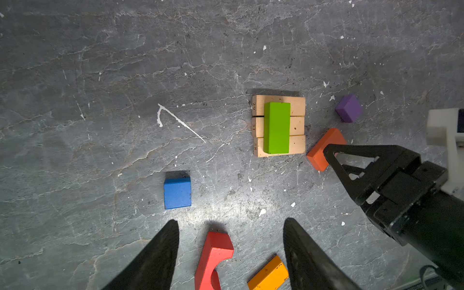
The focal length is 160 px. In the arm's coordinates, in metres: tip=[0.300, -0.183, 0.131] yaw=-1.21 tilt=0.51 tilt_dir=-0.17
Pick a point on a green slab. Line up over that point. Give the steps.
Green slab: at (277, 127)
Spot straight below the gripper: (204, 176)
Error right in the image ≈ 0.086 m
Error up in the image ≈ 0.057 m
Image right, in the arm's axes = (cos(yaw), sin(yaw)) = (cos(-1.21), sin(-1.21)) = (0.353, -0.936)
Image up, in the arm's axes = (-sin(yaw), cos(yaw)) = (0.936, 0.353)
Move = error right · image right + error up · image up = 0.086 · (0.353, -0.936) + 0.057 · (0.936, 0.353) = (0.084, -0.060) m
Goal = tip + move = (0.300, -0.183) + (0.084, -0.060) = (0.384, -0.243) m
Distance to move = √(0.084² + (-0.060)²) = 0.103 m
Lined up already (within 0.02 m)? 0.103 ≥ 0.02, so no
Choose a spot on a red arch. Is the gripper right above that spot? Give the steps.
Red arch: at (213, 258)
Spot straight below the gripper: (204, 176)
Error right in the image ≈ 0.006 m
Error up in the image ≈ -0.086 m
Image right, in the arm's axes = (cos(yaw), sin(yaw)) = (cos(-1.21), sin(-1.21)) = (0.353, -0.936)
Image up, in the arm's axes = (-sin(yaw), cos(yaw)) = (0.936, 0.353)
Move = error right · image right + error up · image up = 0.006 · (0.353, -0.936) + (-0.086) · (0.936, 0.353) = (-0.078, -0.036) m
Goal = tip + move = (0.300, -0.183) + (-0.078, -0.036) = (0.222, -0.219) m
Distance to move = √((-0.078)² + (-0.036)²) = 0.086 m
Lined up (within 0.02 m)? 0.086 ≥ 0.02, so no
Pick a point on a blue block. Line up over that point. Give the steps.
Blue block: at (177, 192)
Spot straight below the gripper: (204, 176)
Error right in the image ≈ -0.032 m
Error up in the image ≈ -0.012 m
Image right, in the arm's axes = (cos(yaw), sin(yaw)) = (cos(-1.21), sin(-1.21)) = (0.353, -0.936)
Image up, in the arm's axes = (-sin(yaw), cos(yaw)) = (0.936, 0.353)
Move = error right · image right + error up · image up = -0.032 · (0.353, -0.936) + (-0.012) · (0.936, 0.353) = (-0.023, 0.026) m
Goal = tip + move = (0.300, -0.183) + (-0.023, 0.026) = (0.277, -0.157) m
Distance to move = √((-0.023)² + 0.026²) = 0.035 m
Lined up already (within 0.02 m)? 0.035 ≥ 0.02, so no
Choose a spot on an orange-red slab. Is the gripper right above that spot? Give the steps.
Orange-red slab: at (319, 156)
Spot straight below the gripper: (204, 176)
Error right in the image ≈ 0.166 m
Error up in the image ≈ 0.019 m
Image right, in the arm's axes = (cos(yaw), sin(yaw)) = (cos(-1.21), sin(-1.21)) = (0.353, -0.936)
Image up, in the arm's axes = (-sin(yaw), cos(yaw)) = (0.936, 0.353)
Move = error right · image right + error up · image up = 0.166 · (0.353, -0.936) + 0.019 · (0.936, 0.353) = (0.076, -0.149) m
Goal = tip + move = (0.300, -0.183) + (0.076, -0.149) = (0.376, -0.332) m
Distance to move = √(0.076² + (-0.149)²) = 0.167 m
Lined up (within 0.02 m)? 0.167 ≥ 0.02, so no
